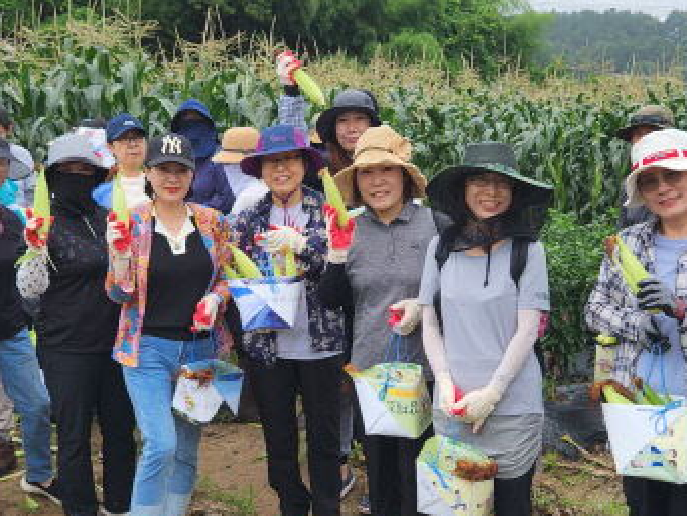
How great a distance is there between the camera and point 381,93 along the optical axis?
11160 millimetres

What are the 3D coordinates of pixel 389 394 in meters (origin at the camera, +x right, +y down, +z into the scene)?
(0.19, 0.57, 3.52)

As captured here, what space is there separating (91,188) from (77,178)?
0.12 meters

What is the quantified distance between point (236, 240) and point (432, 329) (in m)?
1.17

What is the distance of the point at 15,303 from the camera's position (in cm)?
449

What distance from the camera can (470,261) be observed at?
3.49 meters

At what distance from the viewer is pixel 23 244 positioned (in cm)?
448

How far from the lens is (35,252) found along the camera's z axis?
386 cm

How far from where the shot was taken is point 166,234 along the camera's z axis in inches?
158

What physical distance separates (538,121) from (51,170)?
22.5 feet

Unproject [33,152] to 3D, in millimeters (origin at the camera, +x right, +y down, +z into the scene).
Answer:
(-2568, -871, 6903)

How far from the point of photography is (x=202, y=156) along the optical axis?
5218 mm

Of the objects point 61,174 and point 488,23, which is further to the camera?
point 488,23

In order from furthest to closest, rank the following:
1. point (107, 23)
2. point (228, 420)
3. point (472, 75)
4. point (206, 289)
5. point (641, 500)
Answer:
point (472, 75) → point (107, 23) → point (228, 420) → point (206, 289) → point (641, 500)

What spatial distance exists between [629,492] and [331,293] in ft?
5.05

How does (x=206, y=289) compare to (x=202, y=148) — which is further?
(x=202, y=148)

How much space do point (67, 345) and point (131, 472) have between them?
0.92 m

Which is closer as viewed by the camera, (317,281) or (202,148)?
(317,281)

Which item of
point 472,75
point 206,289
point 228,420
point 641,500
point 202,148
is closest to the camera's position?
point 641,500

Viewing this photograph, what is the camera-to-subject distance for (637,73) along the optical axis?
14.9 metres

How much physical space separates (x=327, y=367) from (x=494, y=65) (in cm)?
1266

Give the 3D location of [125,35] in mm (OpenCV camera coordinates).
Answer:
(-2431, -2469, 9430)

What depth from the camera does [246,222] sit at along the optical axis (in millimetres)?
4197
